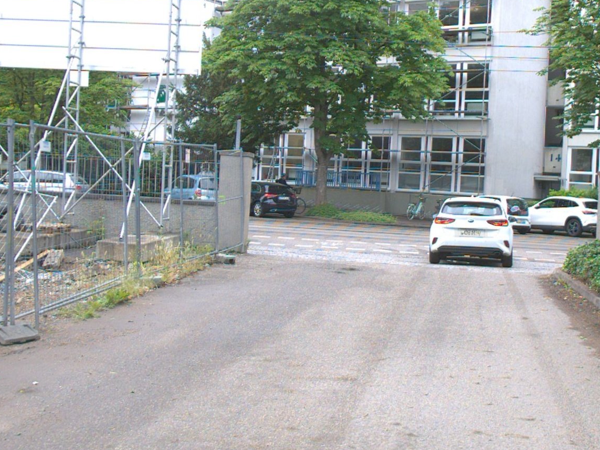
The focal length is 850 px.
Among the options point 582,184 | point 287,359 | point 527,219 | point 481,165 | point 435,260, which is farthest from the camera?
point 582,184

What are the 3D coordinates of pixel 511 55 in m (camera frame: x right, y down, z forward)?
(11.23, -8.58, 44.38)

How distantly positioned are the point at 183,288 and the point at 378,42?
29917 millimetres

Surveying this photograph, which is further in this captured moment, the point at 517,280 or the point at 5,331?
the point at 517,280

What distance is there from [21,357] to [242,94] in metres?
30.7

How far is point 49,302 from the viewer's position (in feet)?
32.0

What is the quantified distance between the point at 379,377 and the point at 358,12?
27942 mm

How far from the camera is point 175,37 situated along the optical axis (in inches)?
666

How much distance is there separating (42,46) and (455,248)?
9.46 m

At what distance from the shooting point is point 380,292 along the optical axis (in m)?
12.1

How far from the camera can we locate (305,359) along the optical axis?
7549 mm

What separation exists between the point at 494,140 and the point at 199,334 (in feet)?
120

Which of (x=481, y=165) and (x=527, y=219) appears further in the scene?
(x=481, y=165)

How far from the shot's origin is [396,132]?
4604cm

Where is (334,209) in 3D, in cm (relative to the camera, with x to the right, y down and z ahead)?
(151, -66, 3756)

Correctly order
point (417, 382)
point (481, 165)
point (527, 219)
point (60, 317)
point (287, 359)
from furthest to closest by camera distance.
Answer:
1. point (481, 165)
2. point (527, 219)
3. point (60, 317)
4. point (287, 359)
5. point (417, 382)

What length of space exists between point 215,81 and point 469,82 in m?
18.4

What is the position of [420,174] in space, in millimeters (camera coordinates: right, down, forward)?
(6448, -2590, 45231)

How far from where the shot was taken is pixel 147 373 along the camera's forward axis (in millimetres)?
6967

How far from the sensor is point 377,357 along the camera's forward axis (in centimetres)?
766

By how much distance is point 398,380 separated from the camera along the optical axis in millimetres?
6819

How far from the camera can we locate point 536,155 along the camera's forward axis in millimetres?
48537
